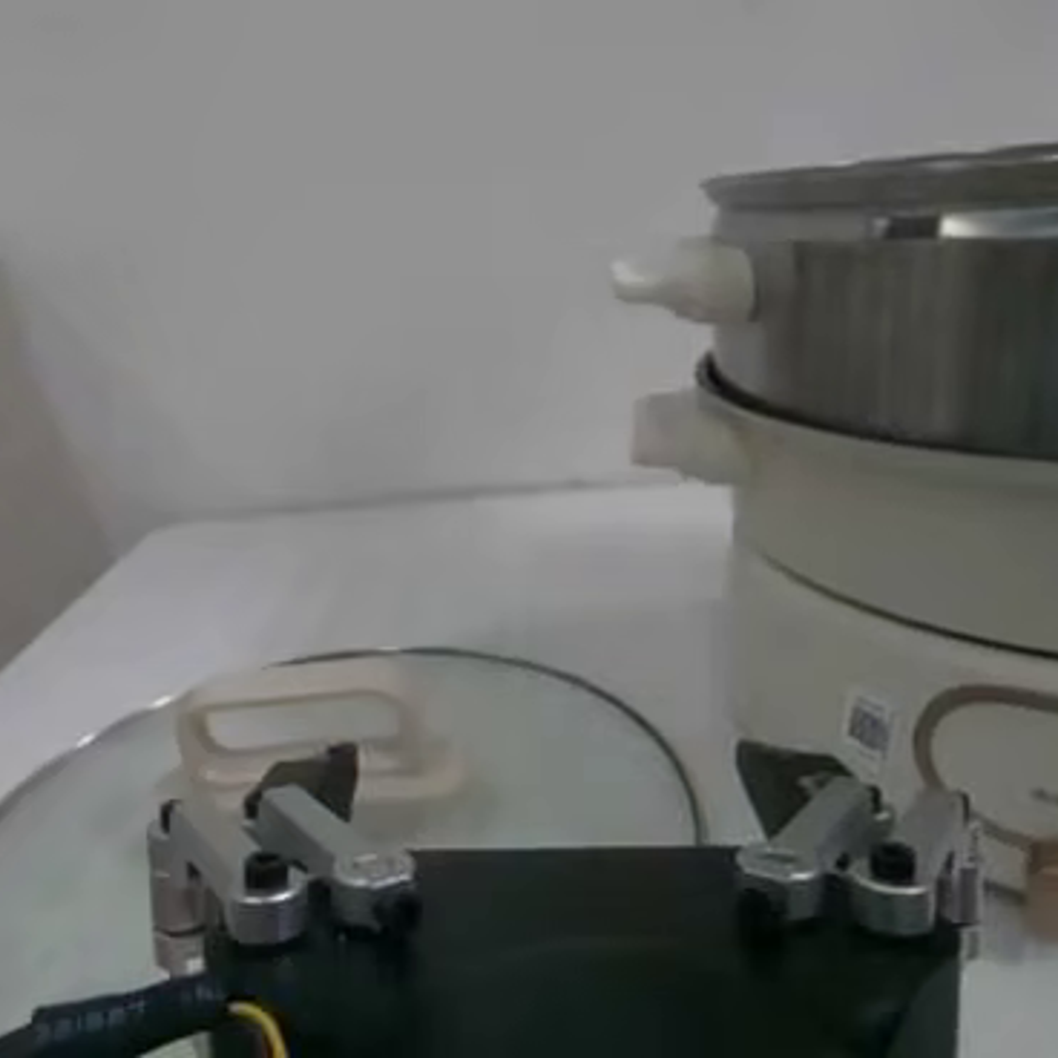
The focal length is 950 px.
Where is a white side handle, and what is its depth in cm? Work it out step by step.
Position in the image: (694, 277)
Endpoints: (613, 281), (754, 281)
Size in pixels = 754 - 613 = 141 px
Actual size ≈ 4.7 cm
Distance = focal length * actual size / size in pixels = 950 * 4.7 / 141 = 31.7 cm
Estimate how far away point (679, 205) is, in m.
0.649
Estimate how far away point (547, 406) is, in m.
0.702
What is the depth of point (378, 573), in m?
0.603
